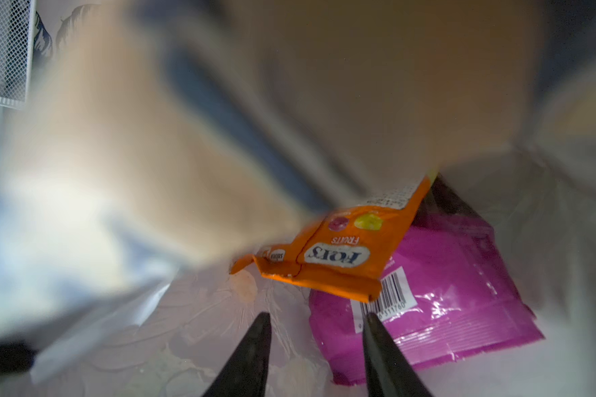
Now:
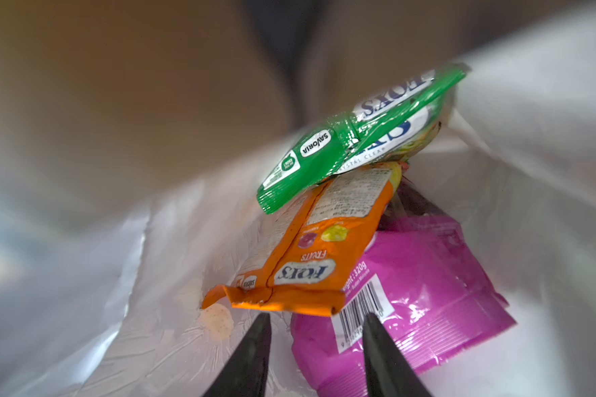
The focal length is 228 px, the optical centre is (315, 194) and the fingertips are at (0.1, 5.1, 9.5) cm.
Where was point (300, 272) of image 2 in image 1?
[332, 254]
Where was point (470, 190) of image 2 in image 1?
[507, 194]
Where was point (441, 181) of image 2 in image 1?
[476, 181]
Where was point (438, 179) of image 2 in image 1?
[474, 180]
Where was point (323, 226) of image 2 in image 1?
[355, 212]
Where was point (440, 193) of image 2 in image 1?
[472, 194]
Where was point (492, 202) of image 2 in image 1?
[532, 209]
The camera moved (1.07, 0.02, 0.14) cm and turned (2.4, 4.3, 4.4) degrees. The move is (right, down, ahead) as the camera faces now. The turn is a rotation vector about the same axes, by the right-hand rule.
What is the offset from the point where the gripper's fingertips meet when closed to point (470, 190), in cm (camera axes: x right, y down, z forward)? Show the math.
Same point in image 1: (507, 194)
Lens distortion: small
Corrected for the turn = (507, 194) rotated by (-2.4, -4.3, -4.4) degrees = (479, 190)
Parallax in x = 479 − 470 = 9 px, too small to triangulate
Depth by eye ≈ 22.4 cm
Right of the camera = (x − centre x) × depth / focal length = (470 − 315) × 22.4 / 228 = 15.2 cm
Down from the camera = (y − centre y) × depth / focal length = (190 − 194) × 22.4 / 228 = -0.4 cm
Offset = (right, down, depth) − fingertips = (15.2, -0.4, 22.4) − (0.1, 5.1, 9.5) = (15.1, -5.5, 12.9) cm
Between the fingers? no
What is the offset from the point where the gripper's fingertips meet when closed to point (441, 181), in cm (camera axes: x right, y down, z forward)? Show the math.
Same point in image 1: (476, 181)
Lens distortion: small
Corrected for the turn = (476, 181) rotated by (-2.4, -4.3, -4.4) degrees = (450, 180)
Parallax in x = 450 − 441 = 9 px, too small to triangulate
Depth by eye ≈ 24.0 cm
Right of the camera ≈ 13.4 cm
Down from the camera ≈ -1.3 cm
Offset = (right, down, depth) − fingertips = (13.4, -1.3, 24.0) − (0.1, 5.1, 9.5) = (13.3, -6.4, 14.5) cm
Between the fingers? no
